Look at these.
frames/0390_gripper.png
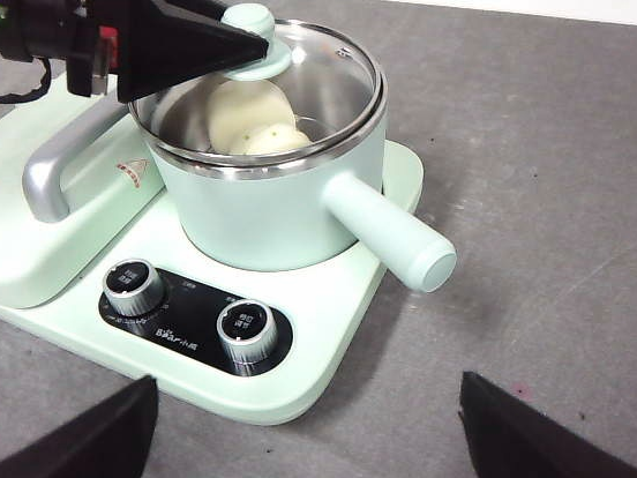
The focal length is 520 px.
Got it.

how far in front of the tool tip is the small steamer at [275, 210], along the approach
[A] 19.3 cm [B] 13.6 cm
[A] 19.3 cm
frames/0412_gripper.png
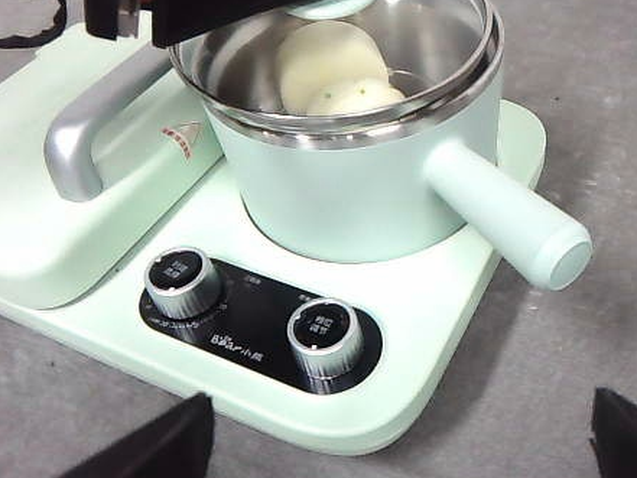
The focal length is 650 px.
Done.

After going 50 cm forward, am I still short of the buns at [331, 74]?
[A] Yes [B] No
[B] No
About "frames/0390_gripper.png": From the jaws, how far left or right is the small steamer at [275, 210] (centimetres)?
Left by 1.9 cm.
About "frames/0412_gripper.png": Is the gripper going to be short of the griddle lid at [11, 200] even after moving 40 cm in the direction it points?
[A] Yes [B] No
[B] No
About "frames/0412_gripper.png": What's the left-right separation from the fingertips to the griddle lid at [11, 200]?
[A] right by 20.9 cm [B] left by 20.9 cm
[B] left by 20.9 cm
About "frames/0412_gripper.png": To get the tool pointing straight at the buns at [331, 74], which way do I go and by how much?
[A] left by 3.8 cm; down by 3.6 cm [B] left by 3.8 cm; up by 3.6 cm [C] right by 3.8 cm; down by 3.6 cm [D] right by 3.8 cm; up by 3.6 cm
[B] left by 3.8 cm; up by 3.6 cm
